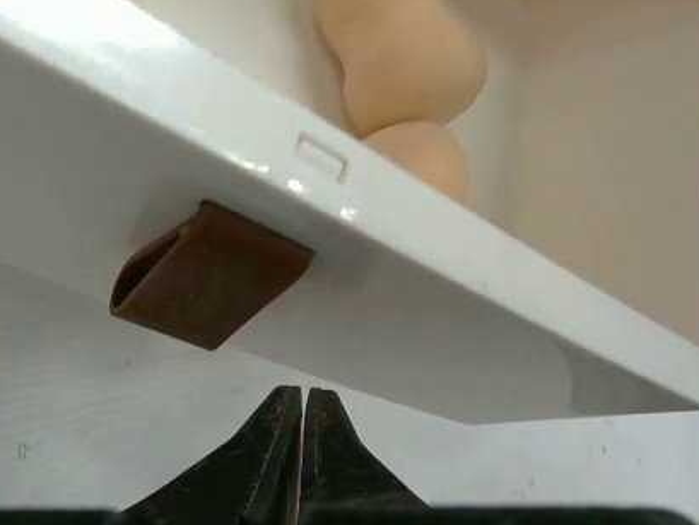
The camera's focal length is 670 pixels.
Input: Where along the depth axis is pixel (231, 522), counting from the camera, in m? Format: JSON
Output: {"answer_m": 0.073}
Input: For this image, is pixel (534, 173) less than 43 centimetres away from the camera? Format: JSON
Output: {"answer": true}
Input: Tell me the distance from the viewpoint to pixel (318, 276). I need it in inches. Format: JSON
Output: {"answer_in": 4.6}
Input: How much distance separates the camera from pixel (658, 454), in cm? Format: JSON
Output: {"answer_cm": 56.9}
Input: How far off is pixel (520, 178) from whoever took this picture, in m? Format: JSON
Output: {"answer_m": 0.234}
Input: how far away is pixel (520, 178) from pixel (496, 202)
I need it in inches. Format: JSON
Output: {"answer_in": 0.5}
